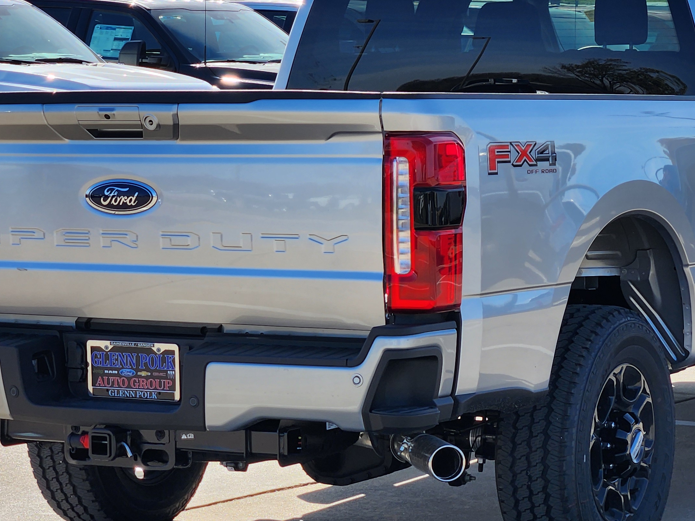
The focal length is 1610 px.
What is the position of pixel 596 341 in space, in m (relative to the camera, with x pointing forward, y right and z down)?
(5.01, 0.78, 0.25)

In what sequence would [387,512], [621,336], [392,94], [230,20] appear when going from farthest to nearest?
[230,20] → [387,512] → [621,336] → [392,94]

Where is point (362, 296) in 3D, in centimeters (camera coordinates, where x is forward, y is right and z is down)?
(435, 4, 10)

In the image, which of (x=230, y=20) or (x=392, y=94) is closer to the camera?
(x=392, y=94)

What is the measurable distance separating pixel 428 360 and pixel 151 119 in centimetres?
105

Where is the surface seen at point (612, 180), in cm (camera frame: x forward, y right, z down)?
(504, 84, -25)

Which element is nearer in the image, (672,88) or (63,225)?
(63,225)

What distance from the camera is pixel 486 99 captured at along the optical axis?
180 inches

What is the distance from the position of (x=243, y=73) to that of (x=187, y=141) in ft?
32.6

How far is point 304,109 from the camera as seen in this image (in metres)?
4.35

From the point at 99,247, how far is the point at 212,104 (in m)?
0.57

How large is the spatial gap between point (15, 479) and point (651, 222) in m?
2.90

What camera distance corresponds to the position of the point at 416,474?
686cm

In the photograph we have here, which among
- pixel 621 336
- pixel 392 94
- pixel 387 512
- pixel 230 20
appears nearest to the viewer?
pixel 392 94

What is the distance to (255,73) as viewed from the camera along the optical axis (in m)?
14.4

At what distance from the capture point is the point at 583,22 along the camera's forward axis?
6.11m

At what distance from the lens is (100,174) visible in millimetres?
4690

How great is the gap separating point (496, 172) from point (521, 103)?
0.29 m

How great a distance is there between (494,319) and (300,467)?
2.53m

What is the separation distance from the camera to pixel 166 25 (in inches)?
591

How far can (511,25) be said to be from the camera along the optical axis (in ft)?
20.4

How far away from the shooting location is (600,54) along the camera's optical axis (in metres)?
6.06

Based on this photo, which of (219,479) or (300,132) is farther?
(219,479)
